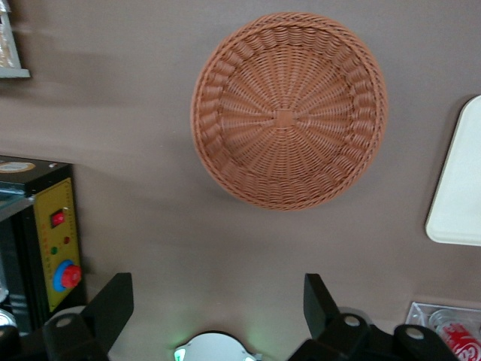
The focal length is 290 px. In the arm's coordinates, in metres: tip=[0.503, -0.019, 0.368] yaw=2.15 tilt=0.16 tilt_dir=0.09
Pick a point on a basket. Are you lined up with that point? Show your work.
Basket: pixel (289, 197)
Going straight down, the gripper lands at: (250, 151)
Gap right in the image ≈ 0.068 m
Gap up in the image ≈ -0.075 m
Image right, in the arm's axes = (cos(yaw), sin(yaw)) = (cos(2.15), sin(2.15)) = (-0.547, 0.837)
Image up, in the arm's axes = (-sin(yaw), cos(yaw)) = (-0.837, -0.547)
Move = gap right · image right + gap up · image up = 0.068 · (-0.547, 0.837) + (-0.075) · (-0.837, -0.547) = (0.026, 0.098) m
Target = tip + move = (0.503, -0.019) + (0.026, 0.098) = (0.529, 0.079) m
Length of the move = √(0.026² + 0.098²) = 0.101 m
Lined up (within 0.02 m)? 0.101 ≥ 0.02, so no
